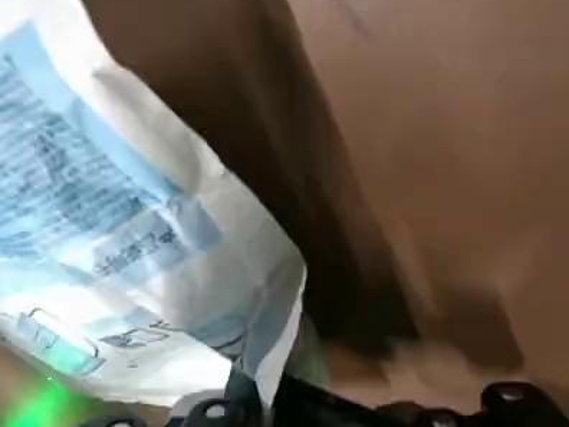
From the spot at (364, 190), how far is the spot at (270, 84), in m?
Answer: 0.029 m
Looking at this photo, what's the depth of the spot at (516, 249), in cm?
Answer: 10.6 cm
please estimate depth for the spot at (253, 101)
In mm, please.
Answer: 113 mm
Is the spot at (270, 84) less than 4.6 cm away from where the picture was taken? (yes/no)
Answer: no
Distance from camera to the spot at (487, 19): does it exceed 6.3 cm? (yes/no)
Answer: yes
